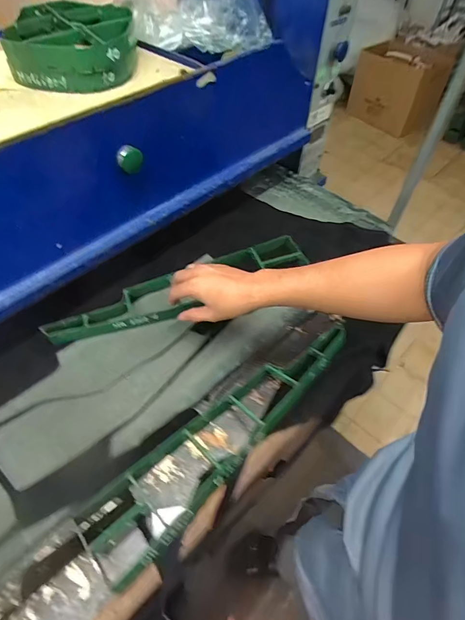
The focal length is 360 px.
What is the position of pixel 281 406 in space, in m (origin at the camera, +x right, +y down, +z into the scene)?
(0.073, 0.144, 0.545)

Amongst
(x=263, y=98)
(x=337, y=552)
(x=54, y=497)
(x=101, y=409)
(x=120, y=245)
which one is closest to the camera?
(x=337, y=552)

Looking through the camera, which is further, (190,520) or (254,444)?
(254,444)

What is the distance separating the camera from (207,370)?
0.599m

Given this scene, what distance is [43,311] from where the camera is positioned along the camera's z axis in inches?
29.43

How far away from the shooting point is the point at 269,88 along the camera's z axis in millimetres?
748

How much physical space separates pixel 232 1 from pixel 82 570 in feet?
3.225

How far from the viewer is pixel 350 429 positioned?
5.285 feet

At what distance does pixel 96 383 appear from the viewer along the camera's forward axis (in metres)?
0.575

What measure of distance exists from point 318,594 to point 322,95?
36.99 inches

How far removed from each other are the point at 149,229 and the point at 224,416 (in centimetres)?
35.1

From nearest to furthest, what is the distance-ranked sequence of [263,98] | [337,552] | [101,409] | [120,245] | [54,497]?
[337,552], [54,497], [101,409], [120,245], [263,98]

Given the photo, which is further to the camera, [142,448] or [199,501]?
[142,448]

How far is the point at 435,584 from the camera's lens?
0.244 meters

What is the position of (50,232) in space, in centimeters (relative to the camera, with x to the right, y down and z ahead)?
(-28.3, -12.1, 55.2)

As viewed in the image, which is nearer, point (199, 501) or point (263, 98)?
point (199, 501)

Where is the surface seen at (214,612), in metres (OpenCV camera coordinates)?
(-0.055, 0.881, 1.061)

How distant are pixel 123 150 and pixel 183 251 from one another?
0.899ft

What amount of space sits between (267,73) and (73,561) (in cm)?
85.9

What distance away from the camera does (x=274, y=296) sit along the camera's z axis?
1.616 ft

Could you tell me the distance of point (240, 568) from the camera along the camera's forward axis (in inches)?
44.42

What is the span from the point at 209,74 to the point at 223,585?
51.99 inches

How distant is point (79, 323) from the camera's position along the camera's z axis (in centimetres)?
61.4
